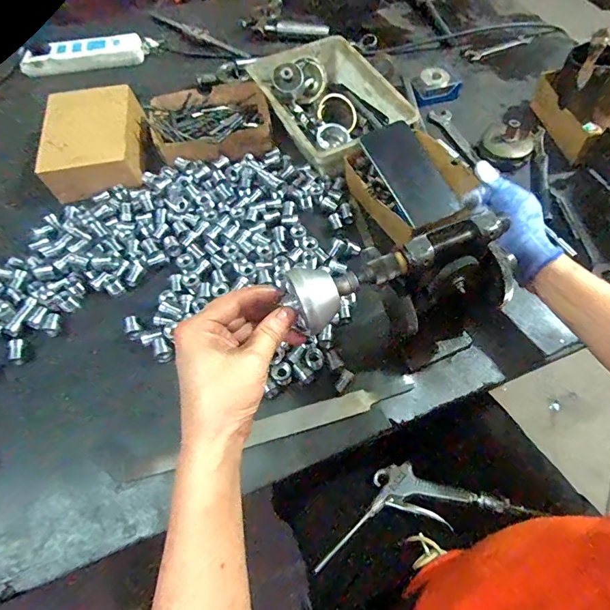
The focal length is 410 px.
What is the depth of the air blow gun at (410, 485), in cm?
51.0
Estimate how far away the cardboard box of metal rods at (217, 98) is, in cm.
64.2
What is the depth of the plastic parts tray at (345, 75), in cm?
64.6
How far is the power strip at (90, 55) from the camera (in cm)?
74.7
